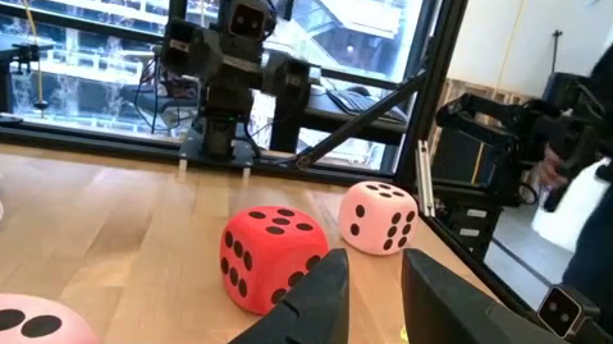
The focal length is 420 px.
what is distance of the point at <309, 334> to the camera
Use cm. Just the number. 6.2
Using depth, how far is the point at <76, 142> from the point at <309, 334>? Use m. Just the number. 0.597
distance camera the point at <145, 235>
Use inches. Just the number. 16.0
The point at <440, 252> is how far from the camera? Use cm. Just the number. 51.7
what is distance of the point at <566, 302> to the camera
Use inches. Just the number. 17.1
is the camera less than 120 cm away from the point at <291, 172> Yep.
